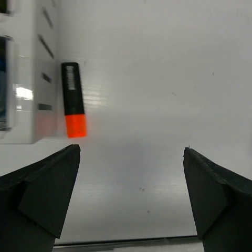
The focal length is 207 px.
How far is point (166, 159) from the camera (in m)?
0.34
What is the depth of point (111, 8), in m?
0.30
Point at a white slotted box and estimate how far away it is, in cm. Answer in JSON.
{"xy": [29, 78], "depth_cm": 16.7}
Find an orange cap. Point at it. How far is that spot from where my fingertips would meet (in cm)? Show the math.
Where the fingertips would meet: at (130, 151), depth: about 14.9 cm
Orange cap: at (76, 126), depth: about 28.7 cm
Forward = object depth - fingertip depth = 28.7 - 14.9 = 13.8 cm
Right of the fingertips: about -8.1 cm
Down from the fingertips: about -1.9 cm
Total distance = sqrt(forward^2 + right^2 + down^2) = sqrt(13.8^2 + (-8.1)^2 + (-1.9)^2) = 16.1 cm
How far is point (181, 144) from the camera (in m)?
0.34
